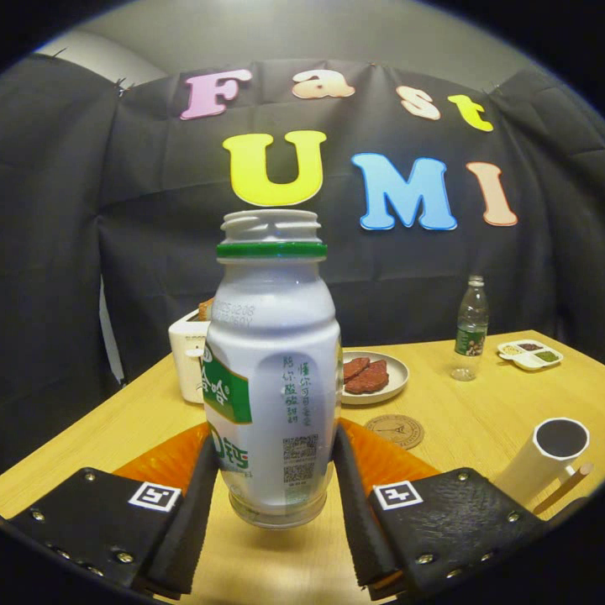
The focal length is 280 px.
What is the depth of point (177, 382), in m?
0.488
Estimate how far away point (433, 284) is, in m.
0.746
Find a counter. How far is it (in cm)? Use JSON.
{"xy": [475, 421], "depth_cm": 30.0}
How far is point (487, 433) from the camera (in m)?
0.264
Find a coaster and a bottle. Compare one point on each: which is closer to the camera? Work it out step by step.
Coaster: at (394, 429), depth ≈ 32.7 cm
Bottle: at (272, 377), depth ≈ 8.5 cm
Compare the depths: 8.5 < 32.7
Answer: bottle
